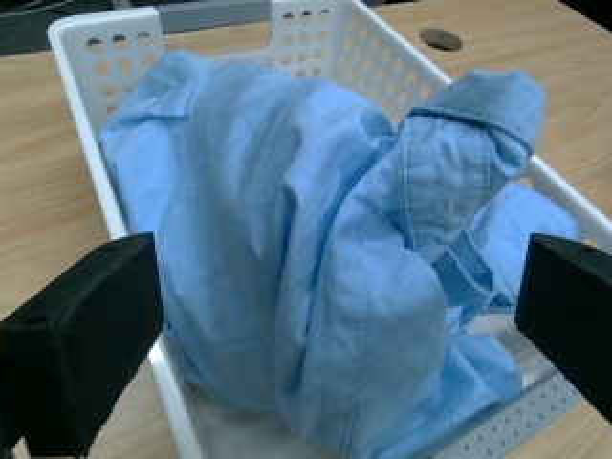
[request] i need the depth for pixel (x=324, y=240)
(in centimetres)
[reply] 12.6 centimetres
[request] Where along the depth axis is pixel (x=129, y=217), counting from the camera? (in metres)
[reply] 0.180 metres
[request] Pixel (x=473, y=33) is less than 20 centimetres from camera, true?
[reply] no
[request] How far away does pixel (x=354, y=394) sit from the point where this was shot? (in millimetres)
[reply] 126 millimetres
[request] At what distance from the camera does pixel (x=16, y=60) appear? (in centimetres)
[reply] 34.3 centimetres
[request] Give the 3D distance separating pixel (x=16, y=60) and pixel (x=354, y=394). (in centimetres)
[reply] 38.9 centimetres
